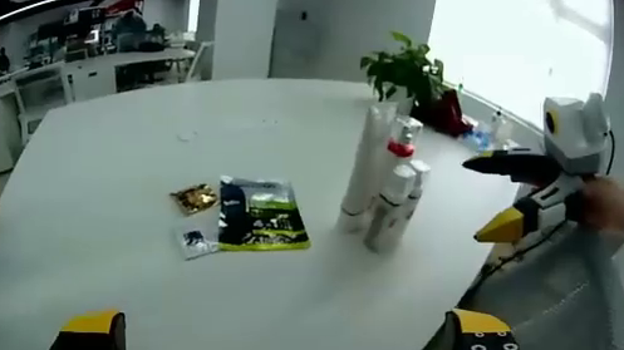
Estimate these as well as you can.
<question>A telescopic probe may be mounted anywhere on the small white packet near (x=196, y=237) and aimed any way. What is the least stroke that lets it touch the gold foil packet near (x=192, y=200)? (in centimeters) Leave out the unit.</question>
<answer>1</answer>
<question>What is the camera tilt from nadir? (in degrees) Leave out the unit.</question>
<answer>61</answer>
